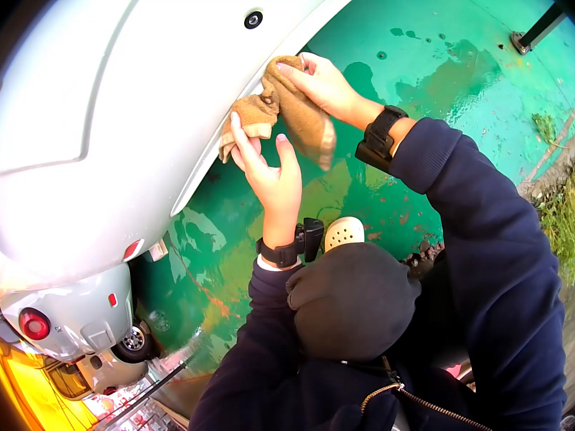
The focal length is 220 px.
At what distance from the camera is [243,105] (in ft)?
0.774

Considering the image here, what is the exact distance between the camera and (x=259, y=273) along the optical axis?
32.4cm

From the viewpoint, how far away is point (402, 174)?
0.204 metres

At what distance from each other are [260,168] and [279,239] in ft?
0.334

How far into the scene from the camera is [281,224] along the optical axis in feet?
0.954

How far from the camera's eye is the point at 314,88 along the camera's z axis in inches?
9.15

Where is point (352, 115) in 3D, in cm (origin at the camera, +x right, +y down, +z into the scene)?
(7.5, -11.9, 23.4)

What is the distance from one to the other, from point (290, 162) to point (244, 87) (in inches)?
4.44

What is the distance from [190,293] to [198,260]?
307mm

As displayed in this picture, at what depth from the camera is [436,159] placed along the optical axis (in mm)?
161

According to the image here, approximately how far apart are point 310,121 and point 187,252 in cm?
88.8

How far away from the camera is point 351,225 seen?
0.521 m

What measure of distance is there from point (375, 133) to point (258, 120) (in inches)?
5.01

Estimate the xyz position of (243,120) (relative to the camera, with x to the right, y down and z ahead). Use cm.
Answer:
(-5.1, -10.9, 23.4)

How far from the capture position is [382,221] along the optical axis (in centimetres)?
53.8

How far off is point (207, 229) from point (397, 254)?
0.682m

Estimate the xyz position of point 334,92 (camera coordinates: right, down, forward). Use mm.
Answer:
(53, -146, 228)

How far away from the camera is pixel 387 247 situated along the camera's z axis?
53.8cm
